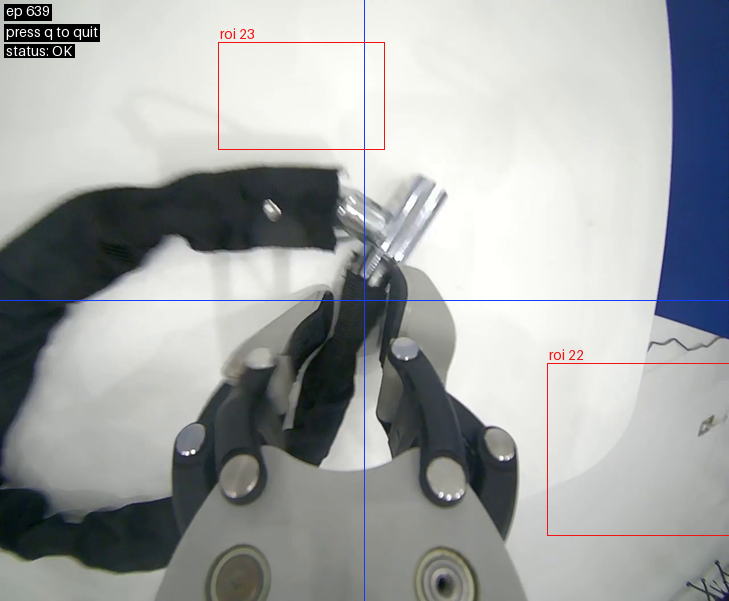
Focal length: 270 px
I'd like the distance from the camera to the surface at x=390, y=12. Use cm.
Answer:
around 10.3 cm
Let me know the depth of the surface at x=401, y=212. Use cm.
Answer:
around 11.2 cm
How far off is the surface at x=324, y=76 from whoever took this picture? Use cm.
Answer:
around 10.5 cm
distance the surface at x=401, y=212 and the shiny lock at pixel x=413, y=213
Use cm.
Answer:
around 0.5 cm
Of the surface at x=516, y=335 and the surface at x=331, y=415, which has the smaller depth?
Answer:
the surface at x=331, y=415
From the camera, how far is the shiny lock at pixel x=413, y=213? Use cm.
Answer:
around 11.1 cm
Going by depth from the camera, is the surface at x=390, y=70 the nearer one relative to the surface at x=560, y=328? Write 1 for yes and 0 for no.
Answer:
1
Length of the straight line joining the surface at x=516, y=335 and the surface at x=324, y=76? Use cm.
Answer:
around 16.0 cm
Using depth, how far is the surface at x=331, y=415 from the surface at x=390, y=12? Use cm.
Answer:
around 17.0 cm
